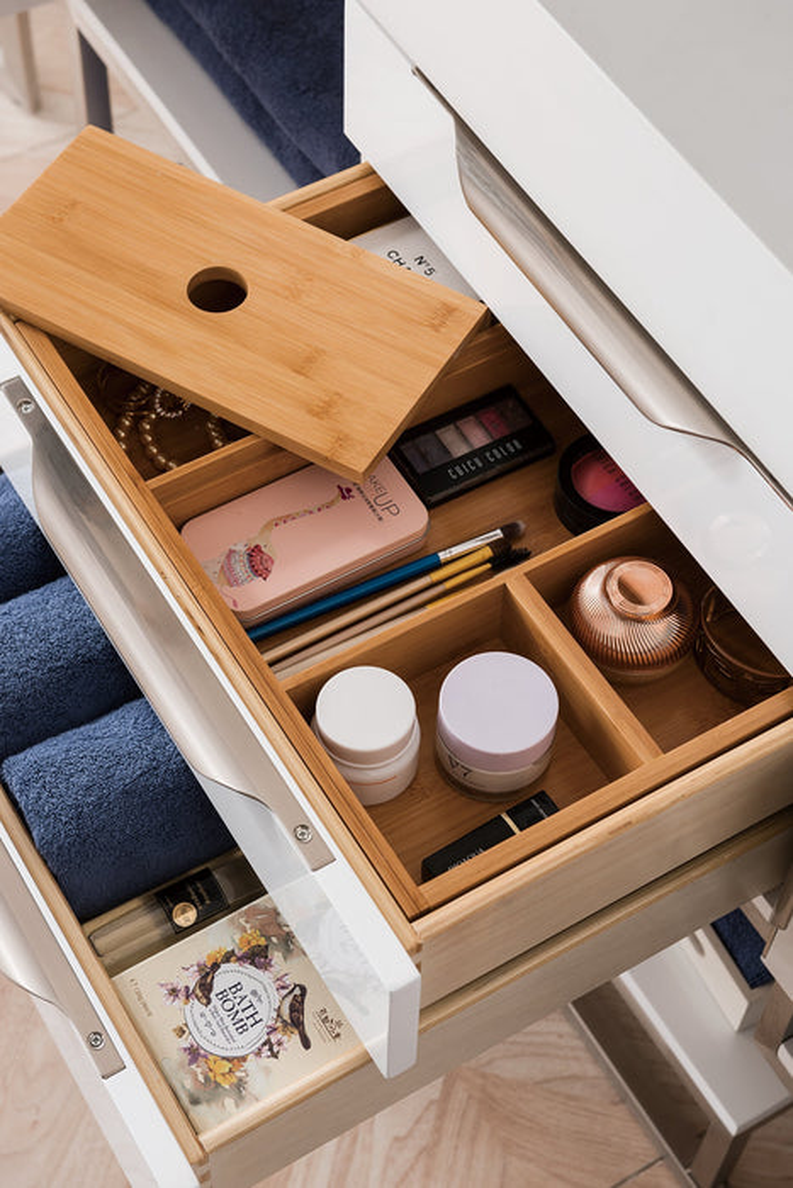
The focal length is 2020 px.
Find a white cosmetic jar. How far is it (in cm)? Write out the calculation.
Pixel: (496, 723)
Edge pixels: (484, 798), (506, 652)
Apparent span = √((506 - 484)² + (798 - 652)²) = 148 px
Physical span ≈ 7.8 cm
Distance = focal length × physical span / apparent span = 2020 × 7.8 / 148 = 106.5 cm
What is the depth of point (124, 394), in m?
1.211
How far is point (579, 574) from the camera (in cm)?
113.3
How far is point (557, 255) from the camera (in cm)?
103.9
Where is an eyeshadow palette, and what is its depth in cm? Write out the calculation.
Pixel: (471, 445)
Edge pixels: (401, 470), (537, 420)
Apparent span = √((537 - 401)² + (470 - 420)²) = 145 px
Physical span ≈ 8.6 cm
Distance = focal length × physical span / apparent span = 2020 × 8.6 / 145 = 119.8 cm
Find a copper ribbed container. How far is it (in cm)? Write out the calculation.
Pixel: (632, 618)
Edge pixels: (584, 574), (678, 662)
Apparent span = √((678 - 584)² + (662 - 574)²) = 129 px
Physical span ≈ 7.0 cm
Distance = focal length × physical span / apparent span = 2020 × 7.0 / 129 = 109.6 cm
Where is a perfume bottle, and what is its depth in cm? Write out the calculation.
Pixel: (172, 910)
Edge pixels: (95, 951), (253, 871)
Apparent span = √((253 - 95)² + (951 - 871)²) = 177 px
Physical span ≈ 9.9 cm
Distance = focal length × physical span / apparent span = 2020 × 9.9 / 177 = 113.0 cm
